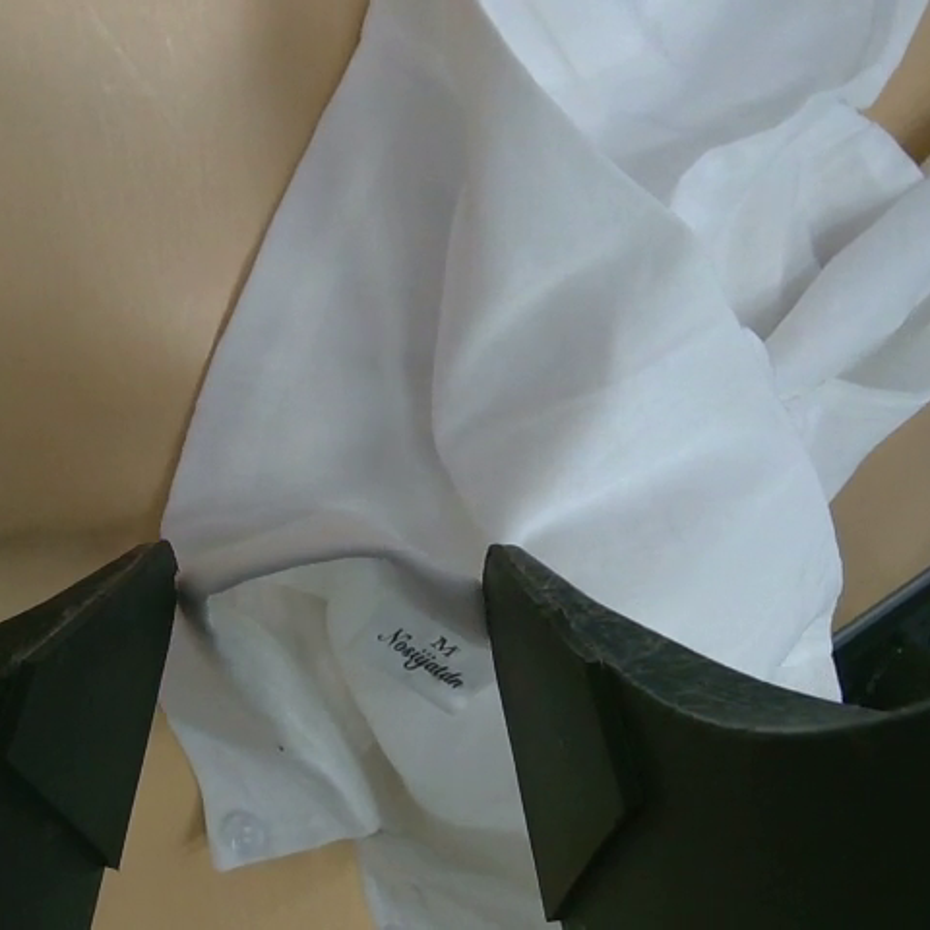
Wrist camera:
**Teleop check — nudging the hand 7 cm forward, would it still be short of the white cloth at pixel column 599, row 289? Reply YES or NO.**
NO

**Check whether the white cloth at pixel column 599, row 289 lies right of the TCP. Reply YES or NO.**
YES

